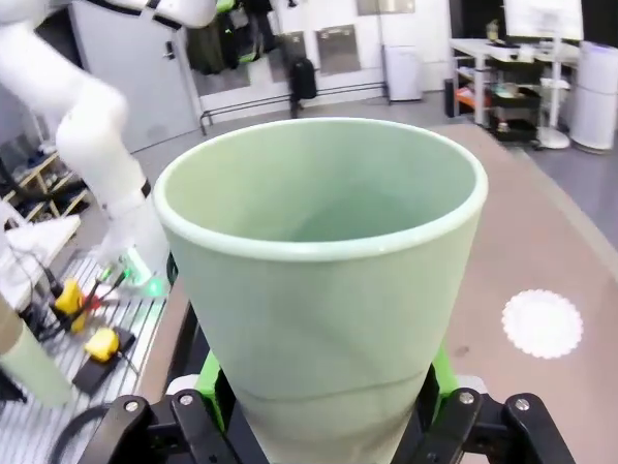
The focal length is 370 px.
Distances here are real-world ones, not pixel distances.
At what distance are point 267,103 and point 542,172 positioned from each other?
9.508ft

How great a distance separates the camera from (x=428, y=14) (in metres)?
3.323

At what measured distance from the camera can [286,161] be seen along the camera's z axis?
0.120 m

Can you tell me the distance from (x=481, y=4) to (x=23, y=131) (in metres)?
4.722

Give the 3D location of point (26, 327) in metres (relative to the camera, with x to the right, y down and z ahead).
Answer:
(-0.459, 0.150, 0.468)

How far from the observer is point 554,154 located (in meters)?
2.318

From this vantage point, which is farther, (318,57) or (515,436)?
(318,57)

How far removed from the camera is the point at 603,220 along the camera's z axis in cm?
166.1

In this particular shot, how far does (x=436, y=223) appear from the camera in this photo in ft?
0.214

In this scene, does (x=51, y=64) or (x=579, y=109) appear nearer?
(x=51, y=64)

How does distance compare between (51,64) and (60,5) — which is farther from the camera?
(60,5)

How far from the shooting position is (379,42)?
354.1 centimetres

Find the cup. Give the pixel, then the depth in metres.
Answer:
(322,290), 0.064 metres

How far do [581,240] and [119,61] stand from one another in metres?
4.387

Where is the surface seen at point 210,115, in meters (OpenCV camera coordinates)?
(-1.114, -1.316, 3.984)

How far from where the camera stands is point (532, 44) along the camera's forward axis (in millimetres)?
2295

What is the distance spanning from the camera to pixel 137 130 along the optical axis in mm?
3974

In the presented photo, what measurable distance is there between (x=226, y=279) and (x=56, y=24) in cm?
563.5
